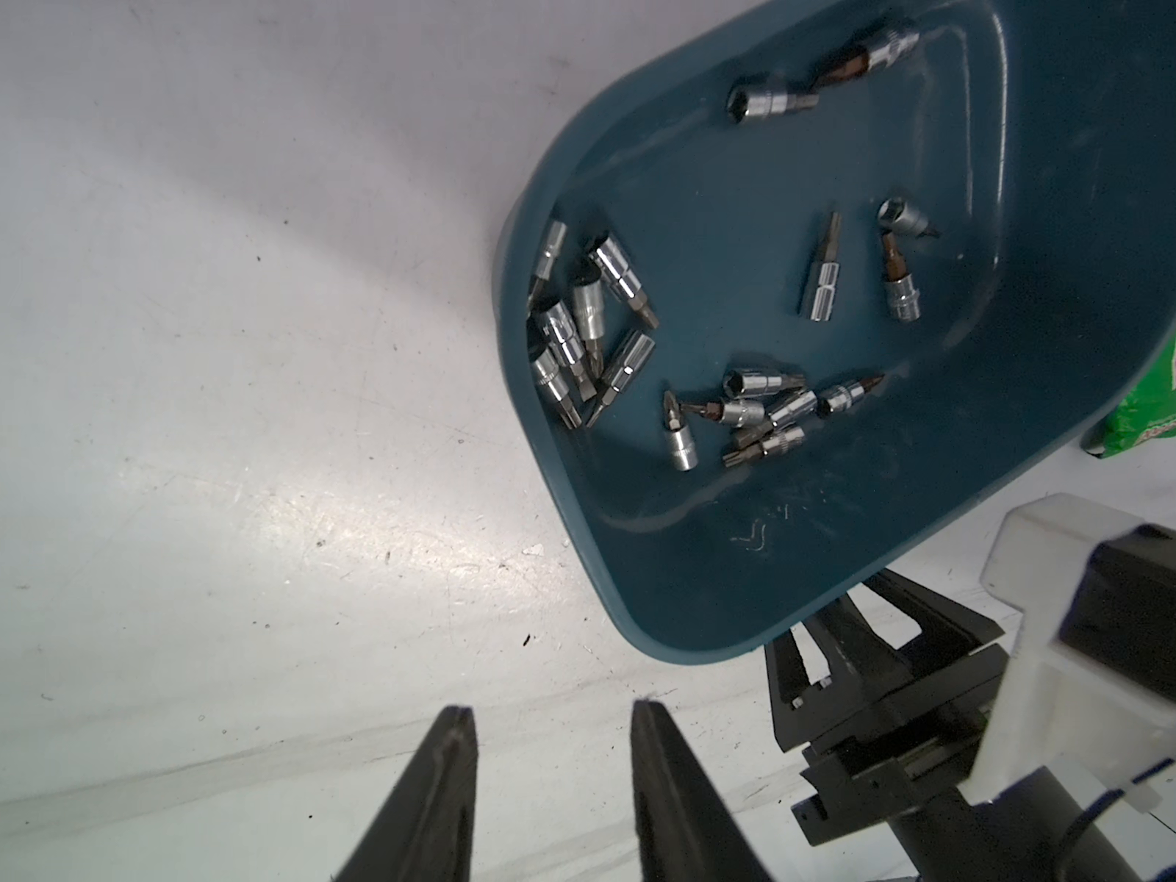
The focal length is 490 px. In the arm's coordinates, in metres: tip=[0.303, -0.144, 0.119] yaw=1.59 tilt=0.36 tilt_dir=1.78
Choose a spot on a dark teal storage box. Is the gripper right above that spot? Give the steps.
Dark teal storage box: pixel (1041, 123)
Where the gripper would land: (428, 475)
Gap right in the picture ~ 0.241 m
Gap up in the picture ~ 0.113 m
Picture right, in the arm's axes = (cos(yaw), sin(yaw)) = (cos(1.59), sin(1.59)) = (-0.019, 1.000)
Picture up, in the arm's axes = (-sin(yaw), cos(yaw)) = (-1.000, -0.019)
Move = gap right * picture right + gap up * picture up = 0.241 * (-0.019, 1.000) + 0.113 * (-1.000, -0.019) = (-0.118, 0.239) m
Goal = tip + move = (0.303, -0.144) + (-0.118, 0.239) = (0.185, 0.095) m
Length of the move = sqrt((-0.118)**2 + 0.239**2) = 0.267 m
Lined up (within 0.02 m)? 0.267 >= 0.02, so no
